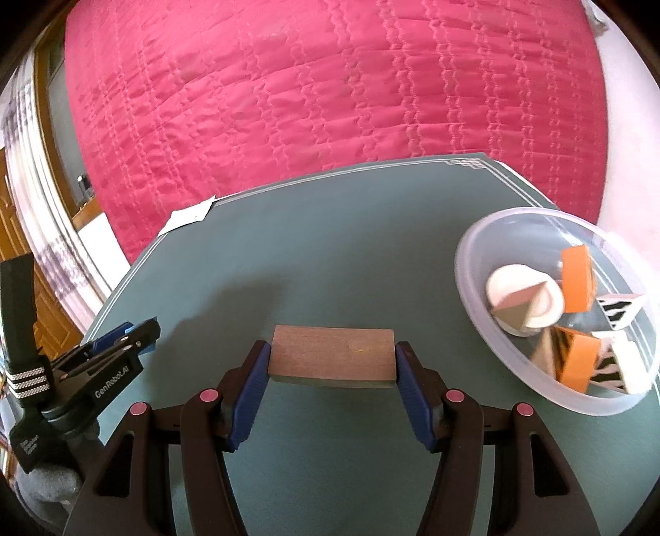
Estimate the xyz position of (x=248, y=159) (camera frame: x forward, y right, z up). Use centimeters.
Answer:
(52.1, -18.8, 27.7)

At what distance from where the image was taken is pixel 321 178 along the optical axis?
482 millimetres

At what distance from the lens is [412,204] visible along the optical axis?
1.071ft

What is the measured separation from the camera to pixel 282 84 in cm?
41.2

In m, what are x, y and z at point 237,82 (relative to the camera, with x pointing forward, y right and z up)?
(0.406, -0.204, 0.431)

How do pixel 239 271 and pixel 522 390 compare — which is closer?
pixel 522 390

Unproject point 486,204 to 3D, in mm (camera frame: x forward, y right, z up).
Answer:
(292, 215, 103)

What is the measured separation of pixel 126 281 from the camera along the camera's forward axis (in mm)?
377

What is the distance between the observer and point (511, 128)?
39.4 centimetres

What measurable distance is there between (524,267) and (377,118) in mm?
435

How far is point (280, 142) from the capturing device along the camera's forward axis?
19.49 inches

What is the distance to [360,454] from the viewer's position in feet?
0.406

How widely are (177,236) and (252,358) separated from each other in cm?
47.8

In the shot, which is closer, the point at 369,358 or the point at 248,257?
the point at 369,358

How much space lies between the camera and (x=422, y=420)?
0.227ft

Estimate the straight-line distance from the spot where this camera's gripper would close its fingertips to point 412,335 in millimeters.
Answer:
79

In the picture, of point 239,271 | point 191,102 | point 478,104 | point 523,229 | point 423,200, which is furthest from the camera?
point 191,102

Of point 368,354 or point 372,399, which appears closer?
point 368,354

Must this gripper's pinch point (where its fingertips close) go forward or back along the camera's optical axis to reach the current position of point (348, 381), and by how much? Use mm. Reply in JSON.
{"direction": "back", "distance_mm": 24}

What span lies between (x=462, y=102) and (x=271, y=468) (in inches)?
25.45

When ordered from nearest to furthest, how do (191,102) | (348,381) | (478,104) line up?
(348,381)
(478,104)
(191,102)

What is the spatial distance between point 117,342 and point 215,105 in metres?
0.552

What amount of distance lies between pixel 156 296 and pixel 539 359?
0.427 meters

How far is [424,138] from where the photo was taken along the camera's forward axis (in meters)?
0.458

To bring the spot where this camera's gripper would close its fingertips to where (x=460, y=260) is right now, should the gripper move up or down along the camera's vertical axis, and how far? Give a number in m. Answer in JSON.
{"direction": "up", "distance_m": 0.051}

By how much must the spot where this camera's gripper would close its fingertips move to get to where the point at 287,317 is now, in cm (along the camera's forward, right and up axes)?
(9.5, -4.0, 0.2)

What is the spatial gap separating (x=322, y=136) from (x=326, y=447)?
21.21 inches
